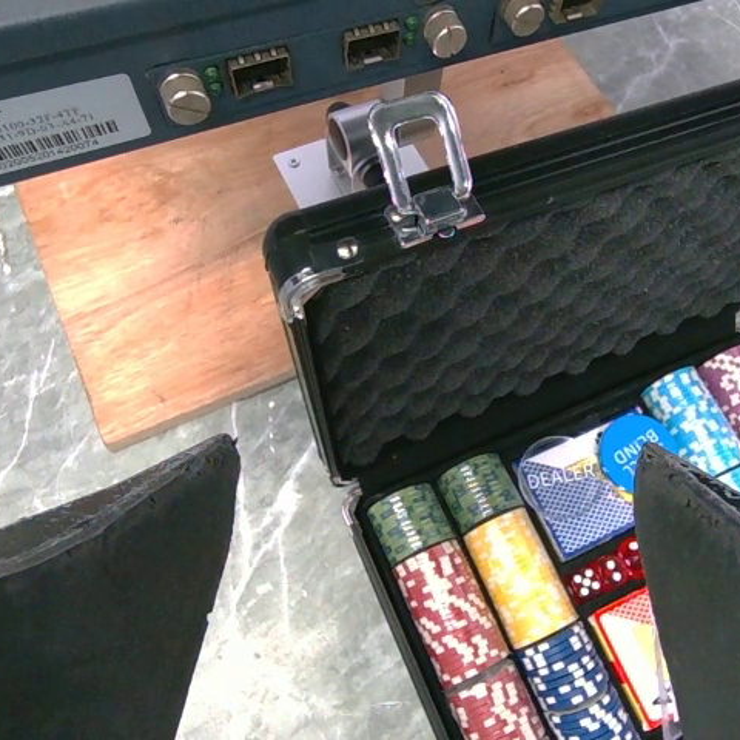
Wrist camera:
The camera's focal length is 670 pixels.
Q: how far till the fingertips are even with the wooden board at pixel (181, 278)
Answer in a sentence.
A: The along-axis distance from the fingertips to the wooden board at pixel (181, 278) works out to 25cm.
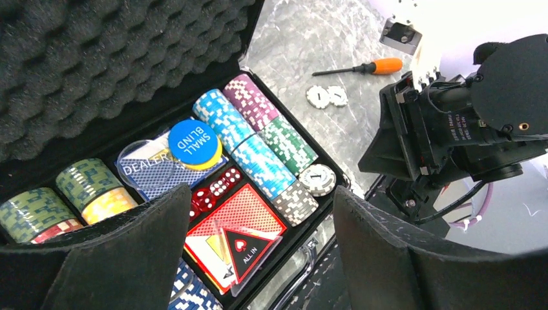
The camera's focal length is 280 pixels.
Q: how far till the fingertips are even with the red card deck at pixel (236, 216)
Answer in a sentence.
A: The along-axis distance from the fingertips to the red card deck at pixel (236, 216) works out to 5cm.
